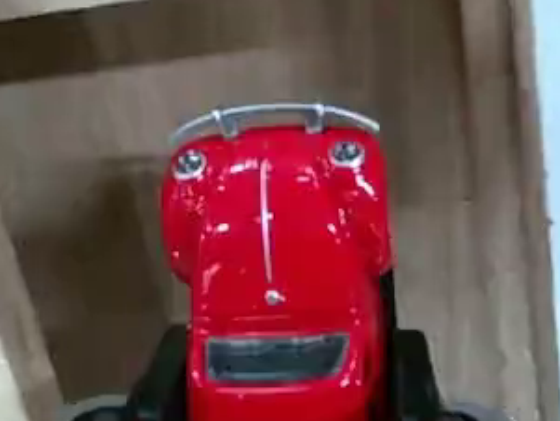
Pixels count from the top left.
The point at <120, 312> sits 229 millimetres from the camera.
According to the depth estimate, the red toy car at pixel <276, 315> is 130 millimetres from the camera.
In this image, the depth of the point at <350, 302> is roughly 129 millimetres.
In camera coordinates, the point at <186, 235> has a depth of 140 millimetres.
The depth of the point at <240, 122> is 150 millimetres.
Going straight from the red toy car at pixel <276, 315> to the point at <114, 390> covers 126 millimetres.
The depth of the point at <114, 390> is 238 millimetres.
